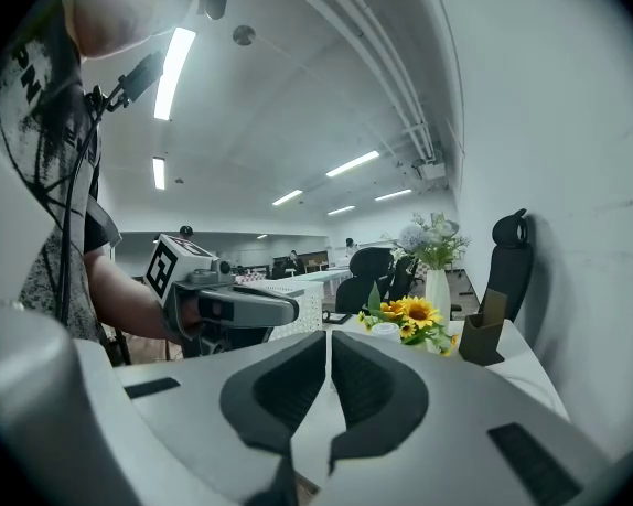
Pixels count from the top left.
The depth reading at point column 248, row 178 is 15 feet.
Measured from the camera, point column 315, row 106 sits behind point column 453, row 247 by 7 feet.
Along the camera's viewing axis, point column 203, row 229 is 15 feet out.
